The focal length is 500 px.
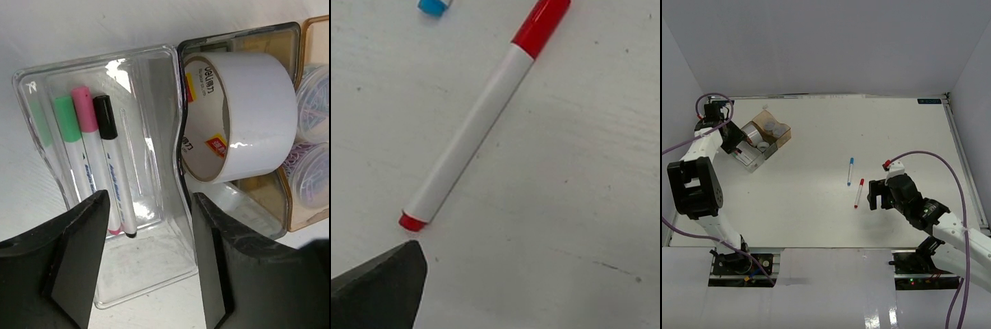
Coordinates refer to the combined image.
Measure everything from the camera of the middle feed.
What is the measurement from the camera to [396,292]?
0.435ft

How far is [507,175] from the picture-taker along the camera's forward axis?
22.3cm

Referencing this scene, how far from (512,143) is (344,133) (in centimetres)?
8.0

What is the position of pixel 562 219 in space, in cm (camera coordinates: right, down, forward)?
(2.9, 2.4, 21.5)

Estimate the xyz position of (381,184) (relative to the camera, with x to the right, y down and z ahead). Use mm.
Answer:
(-51, 9, 239)

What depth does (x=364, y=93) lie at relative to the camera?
24.4 centimetres

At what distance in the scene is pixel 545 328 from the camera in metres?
0.214

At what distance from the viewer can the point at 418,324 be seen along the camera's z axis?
9.05 inches

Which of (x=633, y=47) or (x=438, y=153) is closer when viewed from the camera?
(x=633, y=47)

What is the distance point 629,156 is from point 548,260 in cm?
5.8

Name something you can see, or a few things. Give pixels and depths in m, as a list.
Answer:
- red marker (485, 109): 0.224 m

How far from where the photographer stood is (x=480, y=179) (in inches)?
8.92

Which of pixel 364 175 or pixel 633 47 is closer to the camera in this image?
pixel 633 47

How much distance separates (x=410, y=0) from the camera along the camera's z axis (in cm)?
24.1

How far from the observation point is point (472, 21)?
233 millimetres

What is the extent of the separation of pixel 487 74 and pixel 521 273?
0.090 meters

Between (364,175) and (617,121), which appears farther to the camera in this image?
(364,175)

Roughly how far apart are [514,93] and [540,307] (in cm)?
9.5
